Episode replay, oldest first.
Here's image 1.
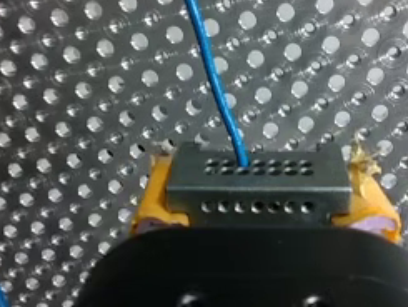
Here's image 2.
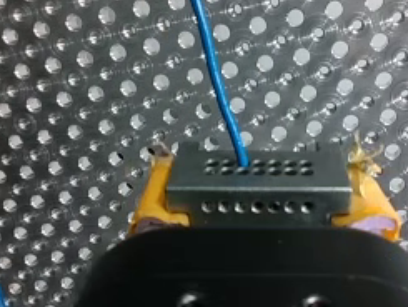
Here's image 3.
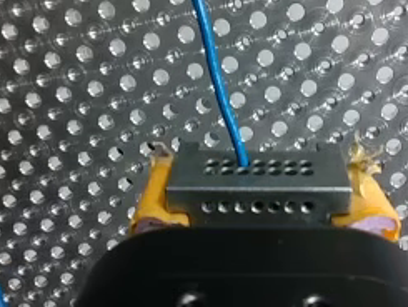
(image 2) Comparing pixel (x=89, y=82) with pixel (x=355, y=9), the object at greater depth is pixel (x=89, y=82).
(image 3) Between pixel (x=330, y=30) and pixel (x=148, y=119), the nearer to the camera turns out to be pixel (x=330, y=30).
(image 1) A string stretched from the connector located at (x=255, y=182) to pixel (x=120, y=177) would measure 20.2 cm.
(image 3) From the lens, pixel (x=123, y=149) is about 30.5 cm away.
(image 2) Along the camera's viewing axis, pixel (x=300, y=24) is 25.4 cm out.
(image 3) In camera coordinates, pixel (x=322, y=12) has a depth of 25.0 cm.
